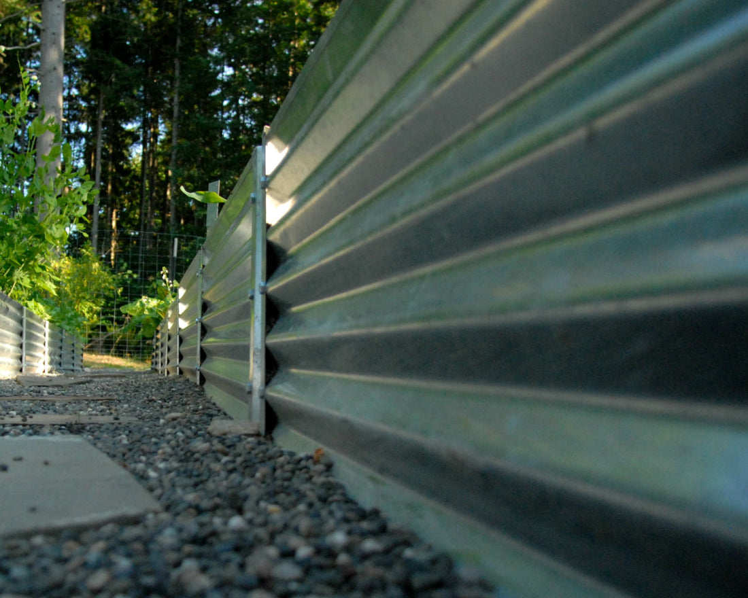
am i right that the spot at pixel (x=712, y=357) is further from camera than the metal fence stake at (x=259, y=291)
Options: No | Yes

No

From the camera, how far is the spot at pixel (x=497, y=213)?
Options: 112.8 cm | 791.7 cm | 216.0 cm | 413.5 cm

112.8 cm

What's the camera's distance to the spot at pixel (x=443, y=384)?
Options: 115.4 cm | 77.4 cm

115.4 cm

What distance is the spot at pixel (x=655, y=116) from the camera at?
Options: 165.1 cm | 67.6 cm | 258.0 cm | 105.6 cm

105.6 cm

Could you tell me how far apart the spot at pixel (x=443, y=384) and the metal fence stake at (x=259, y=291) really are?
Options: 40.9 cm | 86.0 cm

40.9 cm

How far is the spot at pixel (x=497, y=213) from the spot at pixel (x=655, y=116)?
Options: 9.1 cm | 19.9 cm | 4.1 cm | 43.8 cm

19.9 cm

